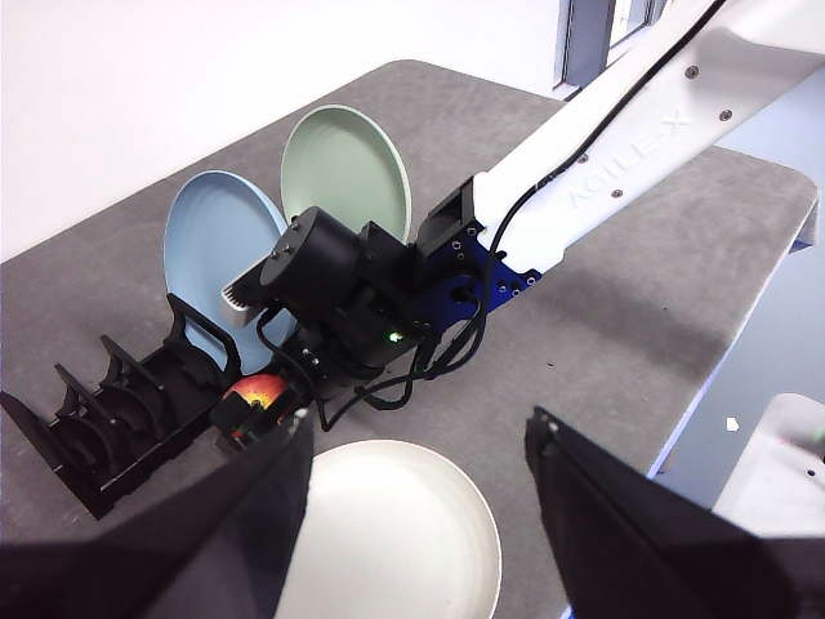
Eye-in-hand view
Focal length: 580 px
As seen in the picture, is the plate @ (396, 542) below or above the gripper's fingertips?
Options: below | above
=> below
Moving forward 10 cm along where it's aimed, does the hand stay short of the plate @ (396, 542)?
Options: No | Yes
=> Yes
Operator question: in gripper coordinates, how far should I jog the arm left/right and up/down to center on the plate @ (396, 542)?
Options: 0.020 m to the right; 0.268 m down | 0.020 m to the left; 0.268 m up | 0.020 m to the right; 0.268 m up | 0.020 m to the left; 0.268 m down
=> 0.020 m to the left; 0.268 m down
